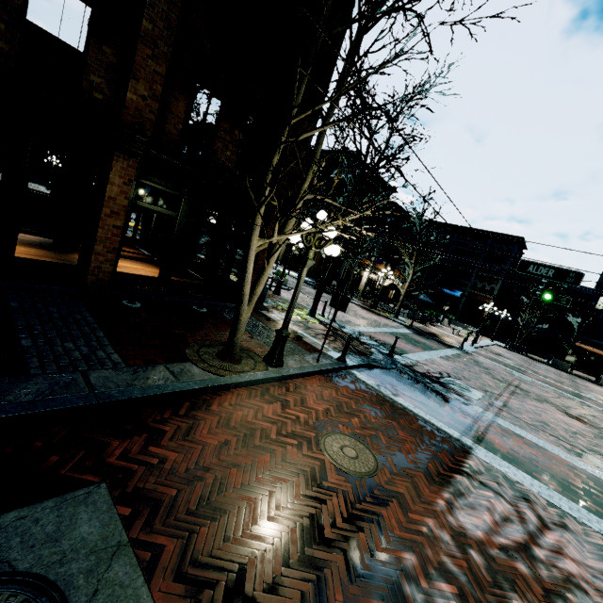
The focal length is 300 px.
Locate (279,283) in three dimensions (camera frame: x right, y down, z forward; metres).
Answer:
(-1.21, -1.00, 16.42)

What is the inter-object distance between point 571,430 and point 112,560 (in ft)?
45.6

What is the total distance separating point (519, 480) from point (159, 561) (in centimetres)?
663

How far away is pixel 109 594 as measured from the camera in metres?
2.28

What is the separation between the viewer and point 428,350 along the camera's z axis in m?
16.3

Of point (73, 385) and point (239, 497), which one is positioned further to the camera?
point (73, 385)

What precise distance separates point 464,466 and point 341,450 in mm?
2720

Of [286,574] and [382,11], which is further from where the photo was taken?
[382,11]

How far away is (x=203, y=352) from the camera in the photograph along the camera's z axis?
6.51 meters

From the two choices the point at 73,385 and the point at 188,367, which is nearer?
the point at 73,385

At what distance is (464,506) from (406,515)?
4.17 ft

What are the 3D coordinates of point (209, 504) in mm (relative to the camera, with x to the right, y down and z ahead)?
(-1000, 2211, 3283)

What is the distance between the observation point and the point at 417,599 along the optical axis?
3.03 m

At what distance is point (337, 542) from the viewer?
335 cm

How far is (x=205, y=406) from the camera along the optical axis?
4.96 m

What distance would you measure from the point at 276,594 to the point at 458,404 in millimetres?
8249

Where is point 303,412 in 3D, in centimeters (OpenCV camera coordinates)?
(5, 213, 580)

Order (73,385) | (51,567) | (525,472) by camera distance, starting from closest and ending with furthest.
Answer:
(51,567) < (73,385) < (525,472)

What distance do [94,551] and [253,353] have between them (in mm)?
4963

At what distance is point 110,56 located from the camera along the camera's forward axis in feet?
21.5

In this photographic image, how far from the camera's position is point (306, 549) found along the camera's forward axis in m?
3.15

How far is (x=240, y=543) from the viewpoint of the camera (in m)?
2.99

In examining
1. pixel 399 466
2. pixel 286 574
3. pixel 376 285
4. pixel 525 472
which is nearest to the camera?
pixel 286 574
